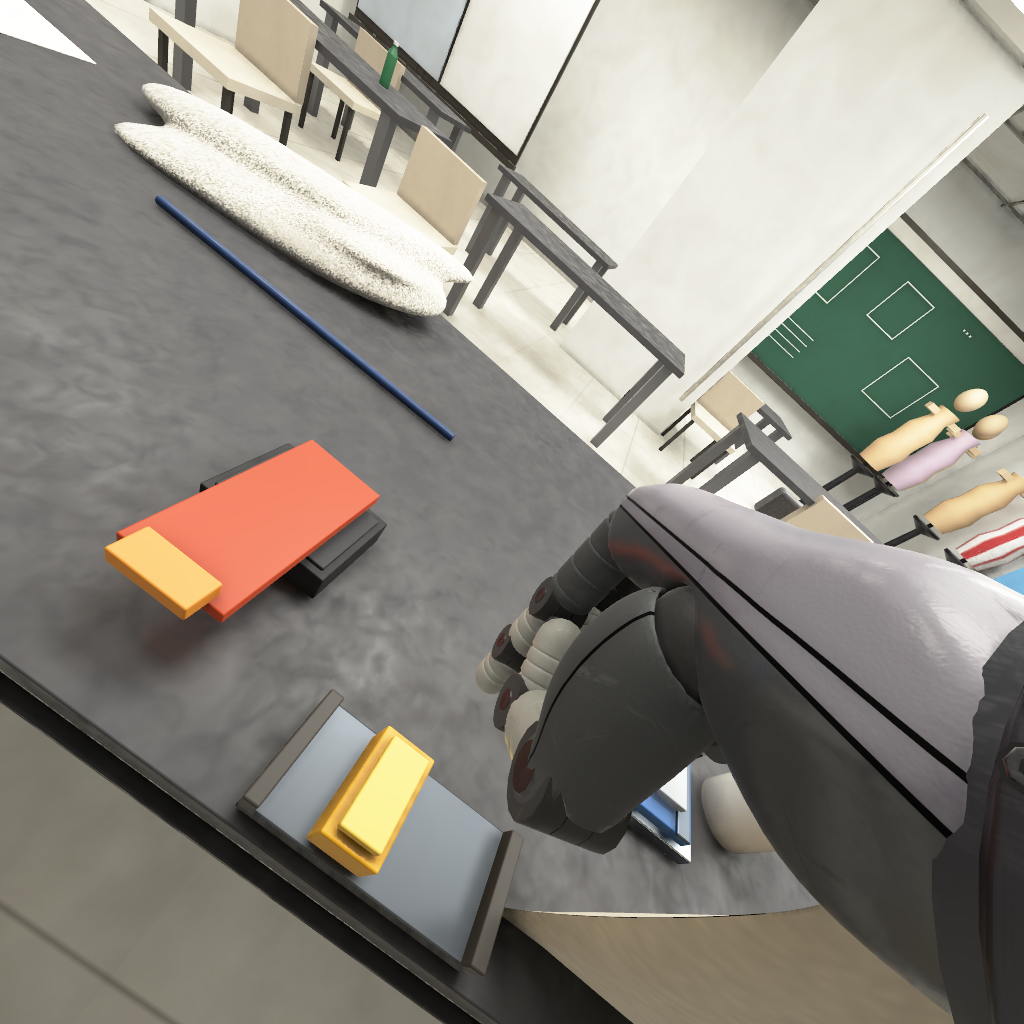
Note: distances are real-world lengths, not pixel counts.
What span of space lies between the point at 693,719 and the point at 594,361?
13.637 ft

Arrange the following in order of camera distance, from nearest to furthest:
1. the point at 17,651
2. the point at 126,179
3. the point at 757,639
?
the point at 757,639
the point at 17,651
the point at 126,179

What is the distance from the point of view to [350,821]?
0.278 m

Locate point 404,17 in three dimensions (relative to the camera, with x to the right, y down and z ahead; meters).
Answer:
(-1.105, -5.081, 4.180)

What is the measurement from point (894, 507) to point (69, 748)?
8.215 metres

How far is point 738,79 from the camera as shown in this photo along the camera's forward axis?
4.505 metres

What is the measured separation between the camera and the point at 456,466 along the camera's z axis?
2.286ft

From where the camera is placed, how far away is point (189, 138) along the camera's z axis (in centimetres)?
77.1

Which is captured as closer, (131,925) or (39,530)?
(39,530)

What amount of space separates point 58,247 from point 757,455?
9.138ft

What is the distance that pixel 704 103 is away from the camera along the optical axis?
15.370 ft

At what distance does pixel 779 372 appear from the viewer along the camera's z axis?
554.5 cm

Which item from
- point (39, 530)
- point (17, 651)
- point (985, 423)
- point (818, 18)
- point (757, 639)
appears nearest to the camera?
point (757, 639)

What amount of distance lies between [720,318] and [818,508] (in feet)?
6.040

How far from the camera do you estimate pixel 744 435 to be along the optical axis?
2.579 m

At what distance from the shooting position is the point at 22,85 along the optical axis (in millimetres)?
649

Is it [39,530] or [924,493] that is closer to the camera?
[39,530]

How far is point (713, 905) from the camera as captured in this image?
479mm

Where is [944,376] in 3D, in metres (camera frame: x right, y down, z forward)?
(5.294, -1.658, 4.979)

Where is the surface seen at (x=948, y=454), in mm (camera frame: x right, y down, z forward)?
(5003, -659, 4663)

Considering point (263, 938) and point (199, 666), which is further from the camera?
point (263, 938)

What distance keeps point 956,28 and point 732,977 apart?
14.365ft

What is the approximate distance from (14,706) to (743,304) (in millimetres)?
4132
